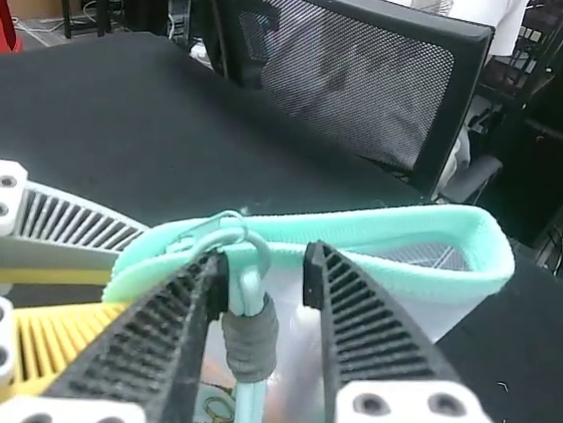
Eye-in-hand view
point (340, 371) distance from point (45, 34) (centimetres) = 242.0
lens-to-point (340, 371) distance (centimetres) = 8.5
distance camera to point (254, 308) (centimetres) = 12.9
